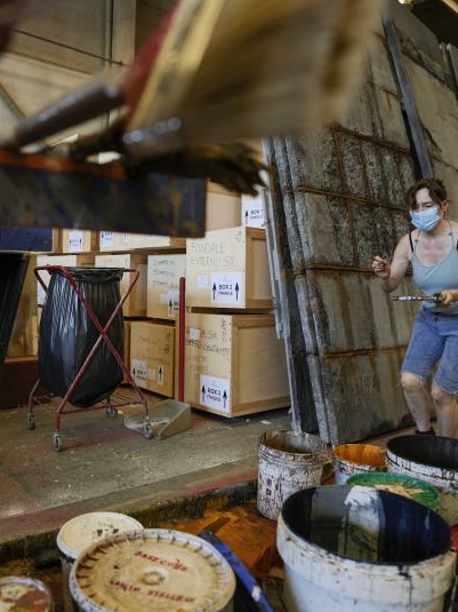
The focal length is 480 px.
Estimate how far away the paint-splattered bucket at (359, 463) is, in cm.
239.6
